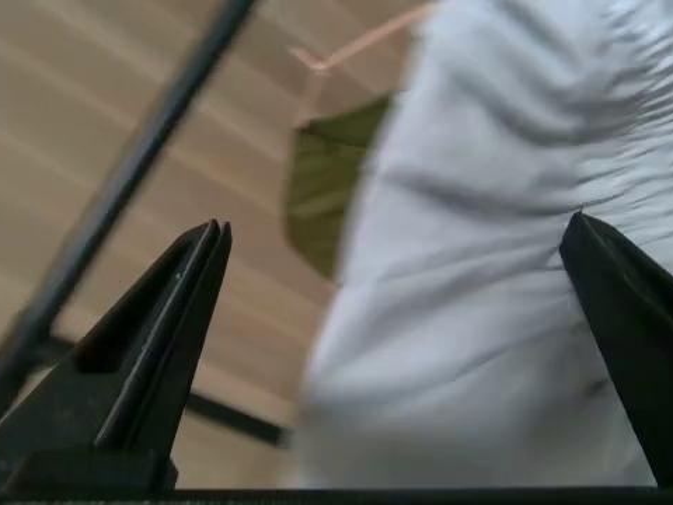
**Question:** Straight-line distance, the point at (317, 298) to the point at (28, 271) in cm? A rough figure will do.
**Answer:** 38 cm

**Question:** What distance separates the point at (390, 27) from the camera in cm? A rough figure will do.
**Answer:** 65 cm

**Question:** Where along the depth axis is the point at (317, 298), counting from the camera in cm? A rough figure will do.
**Answer:** 72 cm

**Question:** From where this photo was taken, how far away is the point at (282, 125) in cm? A rough figure will do.
**Answer:** 67 cm

**Question:** The point at (28, 271) is how far from the camera in cm? A rough figure will do.
**Answer:** 60 cm

**Question:** How long would a straight line from the point at (390, 27) to the point at (282, 125) be in cm? A rough figure will do.
**Answer:** 21 cm

